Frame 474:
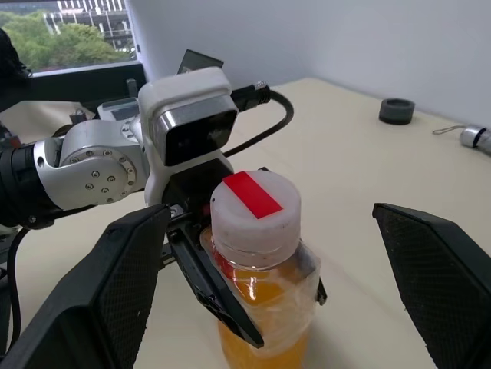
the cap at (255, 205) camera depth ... 13.1 centimetres
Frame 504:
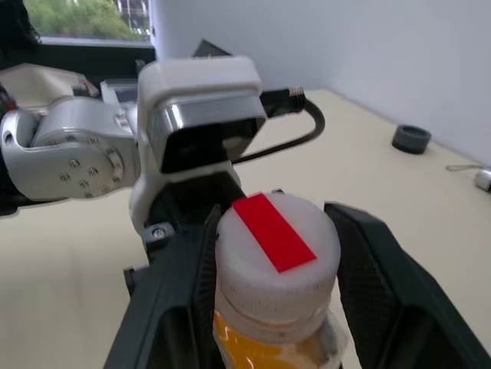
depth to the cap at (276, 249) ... 8.8 centimetres
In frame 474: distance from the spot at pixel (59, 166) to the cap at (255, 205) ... 17.9 centimetres
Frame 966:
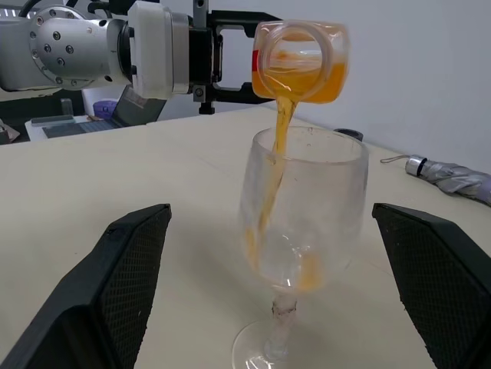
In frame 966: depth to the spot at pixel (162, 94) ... 22.7 centimetres
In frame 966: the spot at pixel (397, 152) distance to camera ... 66.8 centimetres
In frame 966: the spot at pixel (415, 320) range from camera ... 7.9 centimetres
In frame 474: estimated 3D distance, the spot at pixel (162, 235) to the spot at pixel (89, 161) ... 16.9 centimetres
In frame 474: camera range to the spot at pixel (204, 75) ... 16.7 centimetres
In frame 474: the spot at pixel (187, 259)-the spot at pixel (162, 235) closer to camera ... the spot at pixel (162, 235)
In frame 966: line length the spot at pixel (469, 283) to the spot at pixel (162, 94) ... 21.5 centimetres
